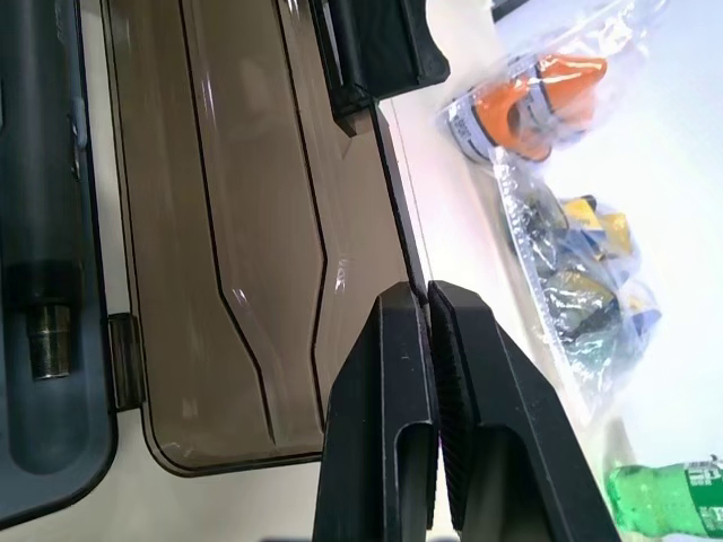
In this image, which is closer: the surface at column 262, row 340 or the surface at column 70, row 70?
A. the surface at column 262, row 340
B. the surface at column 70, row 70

A

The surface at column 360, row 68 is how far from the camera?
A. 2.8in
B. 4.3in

B

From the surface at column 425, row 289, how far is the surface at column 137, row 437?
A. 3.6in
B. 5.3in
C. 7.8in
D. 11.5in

A

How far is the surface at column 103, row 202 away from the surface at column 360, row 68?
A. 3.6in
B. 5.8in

A

